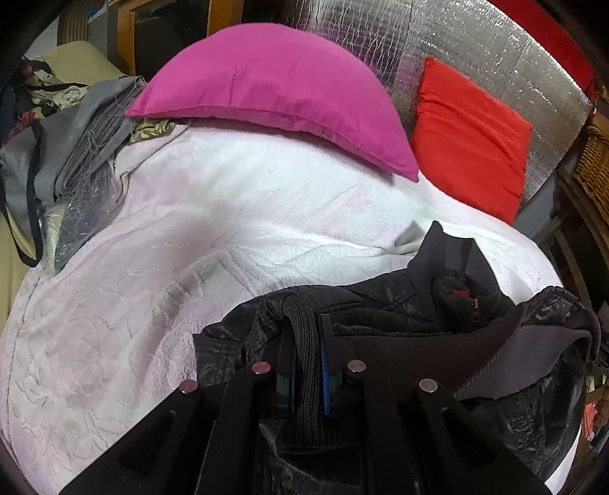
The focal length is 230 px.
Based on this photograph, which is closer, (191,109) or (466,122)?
(191,109)

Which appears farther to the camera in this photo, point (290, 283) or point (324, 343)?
point (290, 283)

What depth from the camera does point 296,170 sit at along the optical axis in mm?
279

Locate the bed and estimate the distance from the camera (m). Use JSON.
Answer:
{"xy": [228, 229], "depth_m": 0.288}

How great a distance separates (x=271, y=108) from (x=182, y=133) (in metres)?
0.151

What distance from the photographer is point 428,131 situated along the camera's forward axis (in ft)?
1.387

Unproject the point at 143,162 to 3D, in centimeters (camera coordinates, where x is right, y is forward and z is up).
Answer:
(-23.8, 26.3, 14.7)

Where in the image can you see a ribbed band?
(301,343)

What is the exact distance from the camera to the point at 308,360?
0.301 ft

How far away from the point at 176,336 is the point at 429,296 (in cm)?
26.2

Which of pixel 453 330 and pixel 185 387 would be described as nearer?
pixel 185 387

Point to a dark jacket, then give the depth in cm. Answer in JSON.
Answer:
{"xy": [400, 305], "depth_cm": 22.3}

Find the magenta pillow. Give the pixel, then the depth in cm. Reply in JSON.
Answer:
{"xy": [274, 95], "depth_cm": 20.8}

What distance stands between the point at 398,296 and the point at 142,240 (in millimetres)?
318

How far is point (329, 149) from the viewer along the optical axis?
0.280 metres

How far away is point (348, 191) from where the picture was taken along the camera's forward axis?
0.931 ft

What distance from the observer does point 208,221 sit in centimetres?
29.2

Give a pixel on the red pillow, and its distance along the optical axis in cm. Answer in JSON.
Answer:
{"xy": [468, 133], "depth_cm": 40.2}

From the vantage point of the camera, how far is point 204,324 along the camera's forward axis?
0.200m

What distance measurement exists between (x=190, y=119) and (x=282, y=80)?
6.04 inches

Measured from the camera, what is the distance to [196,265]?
0.238 meters

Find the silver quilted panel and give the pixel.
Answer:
(476, 46)

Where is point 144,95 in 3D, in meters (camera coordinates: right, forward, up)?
(-0.217, 0.199, 0.226)
